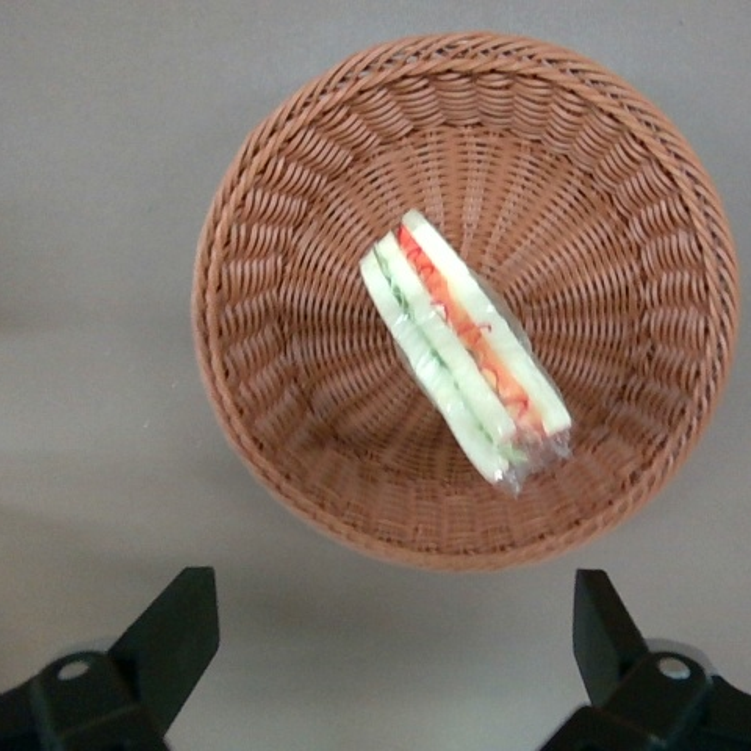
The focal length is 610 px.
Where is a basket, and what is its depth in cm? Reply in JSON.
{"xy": [560, 183], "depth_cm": 34.1}
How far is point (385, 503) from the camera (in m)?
0.384
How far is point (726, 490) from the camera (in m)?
0.413
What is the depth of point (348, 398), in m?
0.381
